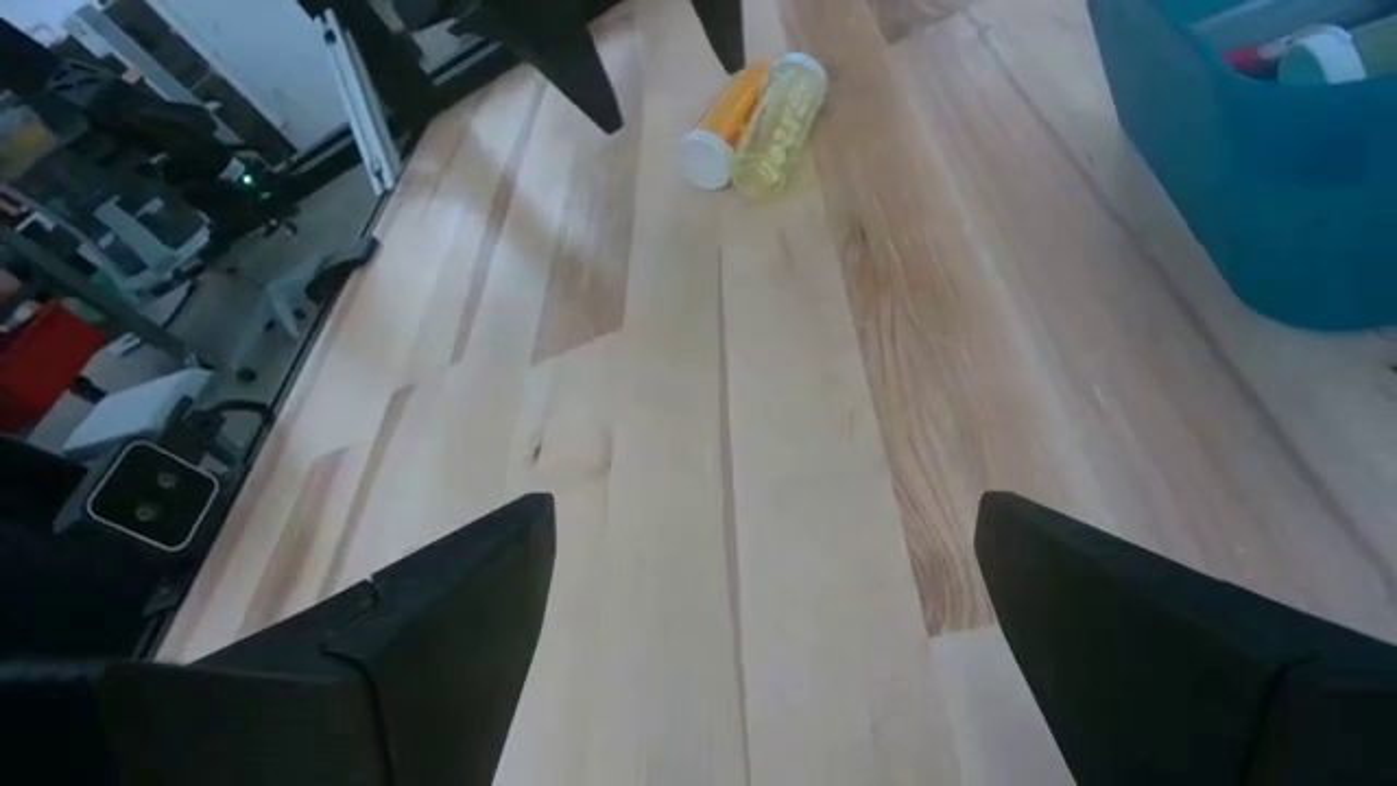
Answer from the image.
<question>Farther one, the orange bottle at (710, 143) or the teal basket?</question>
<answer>The orange bottle.</answer>
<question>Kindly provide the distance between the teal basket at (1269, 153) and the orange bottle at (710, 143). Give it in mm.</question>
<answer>206 millimetres.</answer>
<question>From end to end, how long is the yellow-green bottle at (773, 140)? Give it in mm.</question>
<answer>65 millimetres.</answer>
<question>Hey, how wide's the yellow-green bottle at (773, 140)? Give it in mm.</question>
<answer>23 millimetres.</answer>
